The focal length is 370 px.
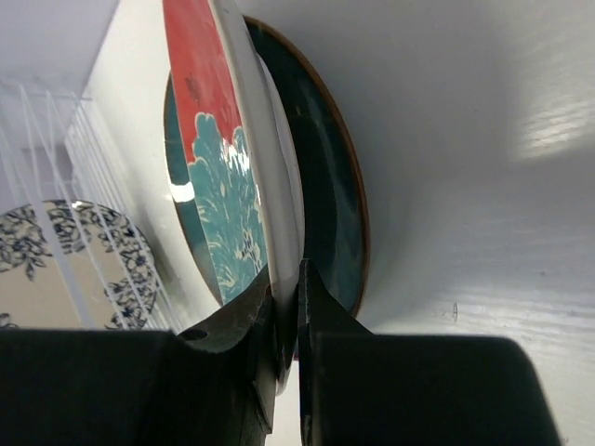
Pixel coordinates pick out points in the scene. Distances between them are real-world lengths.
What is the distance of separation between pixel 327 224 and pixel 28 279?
41.3 centimetres

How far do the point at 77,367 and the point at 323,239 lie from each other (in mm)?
154

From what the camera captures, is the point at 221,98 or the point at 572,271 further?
the point at 221,98

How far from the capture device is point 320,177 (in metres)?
0.175

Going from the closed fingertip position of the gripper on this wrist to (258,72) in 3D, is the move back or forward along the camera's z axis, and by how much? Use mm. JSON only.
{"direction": "back", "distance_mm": 29}

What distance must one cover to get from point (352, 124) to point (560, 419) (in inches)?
6.23

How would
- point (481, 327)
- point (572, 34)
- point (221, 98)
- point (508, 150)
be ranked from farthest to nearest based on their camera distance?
point (221, 98) → point (481, 327) → point (508, 150) → point (572, 34)

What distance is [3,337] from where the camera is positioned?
0.111 ft

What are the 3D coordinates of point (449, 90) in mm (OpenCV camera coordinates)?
(57, -51, 144)

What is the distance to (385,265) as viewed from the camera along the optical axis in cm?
19.7

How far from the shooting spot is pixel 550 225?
131 mm

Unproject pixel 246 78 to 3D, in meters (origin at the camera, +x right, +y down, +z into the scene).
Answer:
(-0.019, -0.045, 0.115)

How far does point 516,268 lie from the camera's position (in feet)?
0.475

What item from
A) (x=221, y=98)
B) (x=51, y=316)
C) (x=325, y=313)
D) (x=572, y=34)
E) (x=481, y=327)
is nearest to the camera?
(x=325, y=313)

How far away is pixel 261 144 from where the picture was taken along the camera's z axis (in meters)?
0.114

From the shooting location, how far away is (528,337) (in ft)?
0.490

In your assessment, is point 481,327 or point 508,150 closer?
point 508,150

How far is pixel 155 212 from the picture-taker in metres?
0.451

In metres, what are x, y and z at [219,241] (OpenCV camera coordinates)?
(-0.061, 0.015, 0.260)

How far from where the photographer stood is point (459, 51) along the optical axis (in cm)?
13.7

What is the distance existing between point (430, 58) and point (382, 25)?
0.091 ft

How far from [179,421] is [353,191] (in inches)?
5.57

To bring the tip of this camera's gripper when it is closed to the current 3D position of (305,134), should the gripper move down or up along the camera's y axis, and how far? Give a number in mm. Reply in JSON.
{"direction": "up", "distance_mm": 60}

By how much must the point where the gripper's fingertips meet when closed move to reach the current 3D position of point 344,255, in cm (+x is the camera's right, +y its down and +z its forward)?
(2.5, -0.2, 3.2)

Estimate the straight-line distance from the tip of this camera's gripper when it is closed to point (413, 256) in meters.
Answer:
0.067

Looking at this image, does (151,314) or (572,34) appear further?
(151,314)

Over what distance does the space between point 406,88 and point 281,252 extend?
0.306 feet
